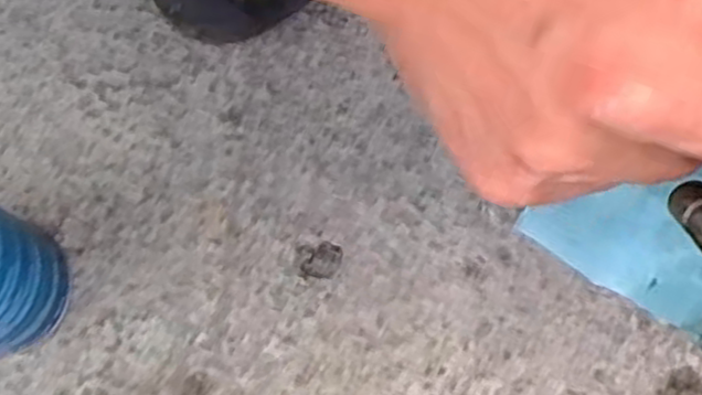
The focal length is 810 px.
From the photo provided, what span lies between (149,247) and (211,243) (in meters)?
0.031

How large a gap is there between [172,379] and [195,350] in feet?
0.054

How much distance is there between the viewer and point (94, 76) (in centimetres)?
43.5

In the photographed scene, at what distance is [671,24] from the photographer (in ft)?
0.472

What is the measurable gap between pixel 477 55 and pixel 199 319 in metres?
0.265

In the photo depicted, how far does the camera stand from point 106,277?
406mm

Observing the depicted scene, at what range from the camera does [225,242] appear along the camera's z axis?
0.413 meters

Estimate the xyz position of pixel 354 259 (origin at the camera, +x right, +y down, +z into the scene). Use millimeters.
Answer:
(2, 31, 409)

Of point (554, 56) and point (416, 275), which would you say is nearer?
point (554, 56)

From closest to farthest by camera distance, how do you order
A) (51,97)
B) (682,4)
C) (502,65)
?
(682,4)
(502,65)
(51,97)

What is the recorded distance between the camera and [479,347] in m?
0.396

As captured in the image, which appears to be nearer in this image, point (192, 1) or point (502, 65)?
point (502, 65)

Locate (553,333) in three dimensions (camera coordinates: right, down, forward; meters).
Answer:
(0.098, 0.065, 0.398)

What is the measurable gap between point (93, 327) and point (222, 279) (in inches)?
2.55

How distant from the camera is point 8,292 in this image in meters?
0.332

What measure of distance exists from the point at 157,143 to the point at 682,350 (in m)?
0.282

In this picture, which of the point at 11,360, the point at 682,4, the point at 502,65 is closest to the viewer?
the point at 682,4

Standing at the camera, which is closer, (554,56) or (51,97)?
(554,56)

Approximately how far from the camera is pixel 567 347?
39.6 cm

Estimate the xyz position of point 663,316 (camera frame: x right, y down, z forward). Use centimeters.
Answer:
(15.2, 5.7, 39.8)

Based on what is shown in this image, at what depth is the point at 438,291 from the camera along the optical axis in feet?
1.327

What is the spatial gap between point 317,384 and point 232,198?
10.2 cm

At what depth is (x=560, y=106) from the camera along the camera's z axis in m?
0.159
